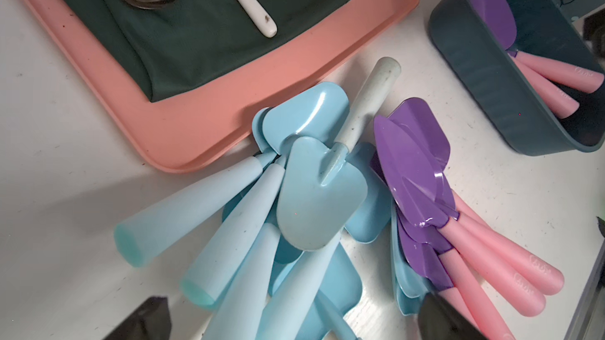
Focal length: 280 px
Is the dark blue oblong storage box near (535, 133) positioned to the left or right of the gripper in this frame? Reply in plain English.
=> I'm going with right.
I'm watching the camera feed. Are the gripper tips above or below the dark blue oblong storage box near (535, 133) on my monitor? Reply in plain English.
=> In the picture, the gripper tips are below the dark blue oblong storage box near (535, 133).
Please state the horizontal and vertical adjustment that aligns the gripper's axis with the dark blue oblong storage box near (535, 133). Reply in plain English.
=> Go 0.278 m right and 0.046 m down.
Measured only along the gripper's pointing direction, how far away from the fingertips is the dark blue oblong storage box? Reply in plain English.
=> 0.234 m more.
